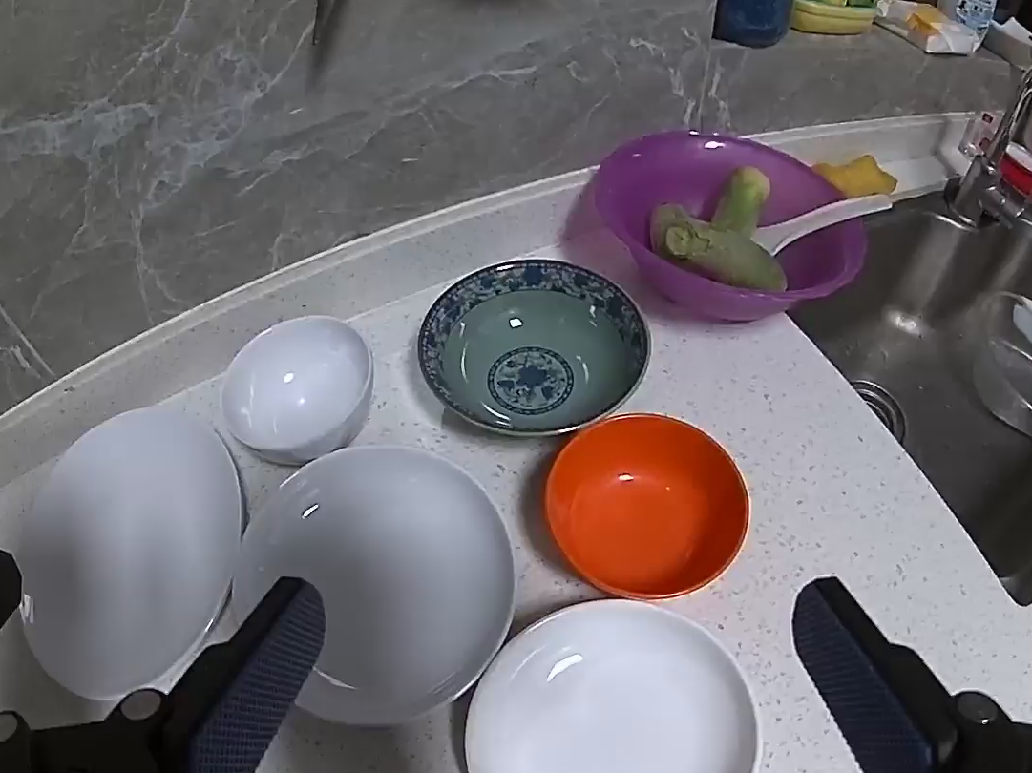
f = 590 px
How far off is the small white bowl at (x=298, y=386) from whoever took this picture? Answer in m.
approx. 0.414 metres
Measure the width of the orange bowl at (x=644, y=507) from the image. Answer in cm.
approx. 12.8 centimetres
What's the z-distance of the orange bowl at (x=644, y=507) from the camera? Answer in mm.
approx. 367 millimetres
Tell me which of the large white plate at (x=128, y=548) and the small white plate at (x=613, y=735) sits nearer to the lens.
the small white plate
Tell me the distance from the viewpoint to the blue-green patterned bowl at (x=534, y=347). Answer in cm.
approx. 43.9 centimetres
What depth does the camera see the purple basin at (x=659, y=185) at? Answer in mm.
approx. 501 millimetres
